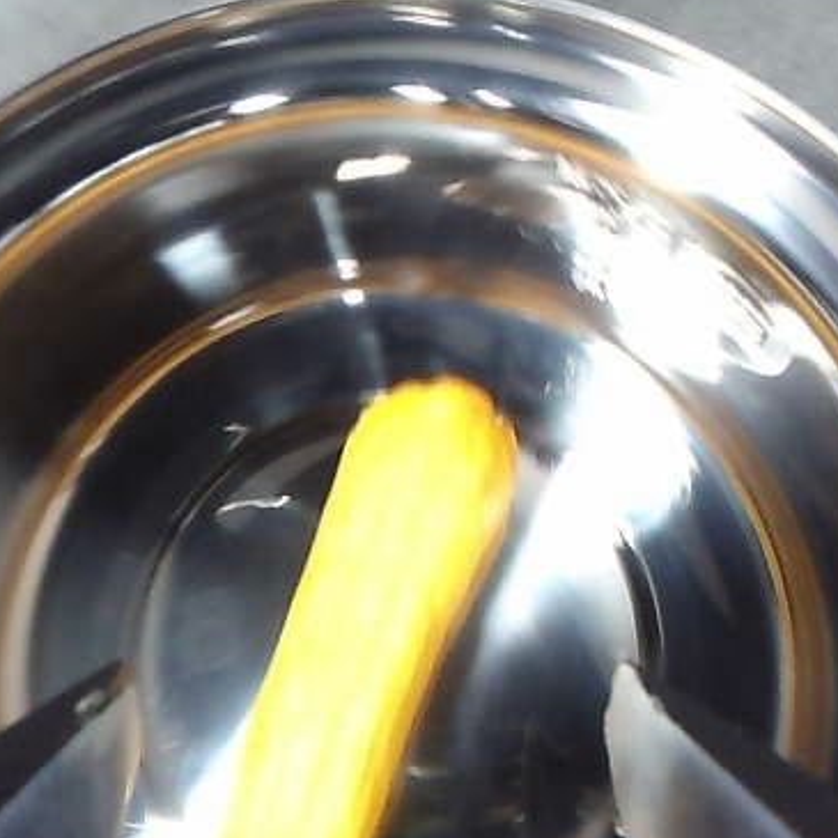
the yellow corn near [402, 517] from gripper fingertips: 8.7 cm
